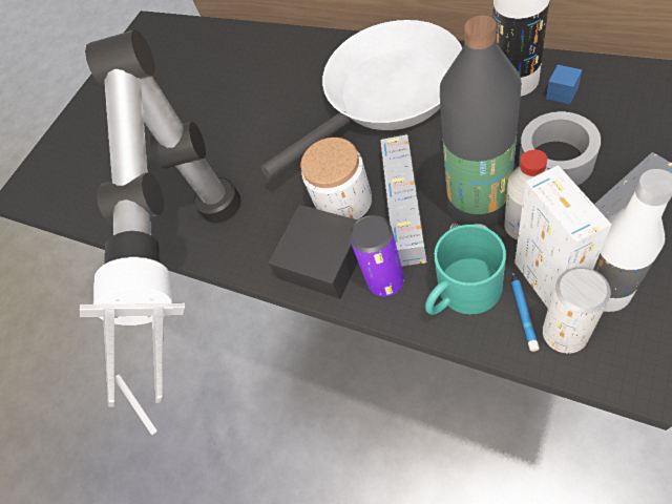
1. What is the Euclidean distance between the pan @ column 381, row 81 and the bottle @ column 479, row 126 (centimeters)? Digits only.
40.8
2. Let me know whether the pan @ column 381, row 81 is farther from the camera than 40 cm. Reply YES or NO.
YES
3. Depth reading at the bottle @ column 479, row 126 (centimeters)? Digits only.
58.3
4. What is the Euclidean distance between the spot at column 503, row 235 and the block @ column 563, row 84 (centimeters)? Digits only.
26.4
5. Give the depth of the block @ column 563, row 84 relative to the camera. Use centimeters. Digits only.
81.3
